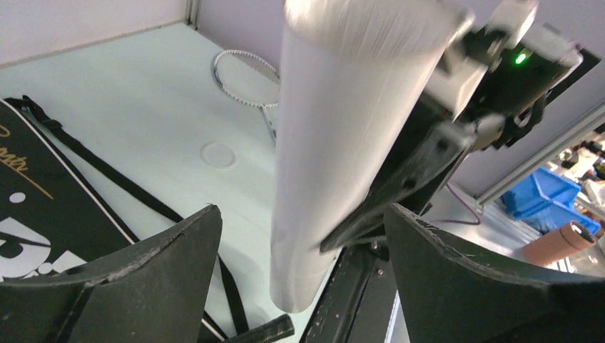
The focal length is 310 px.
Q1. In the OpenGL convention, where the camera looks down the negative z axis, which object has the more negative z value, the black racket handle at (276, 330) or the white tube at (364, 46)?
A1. the black racket handle

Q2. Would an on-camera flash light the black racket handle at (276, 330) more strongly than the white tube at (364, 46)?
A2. no

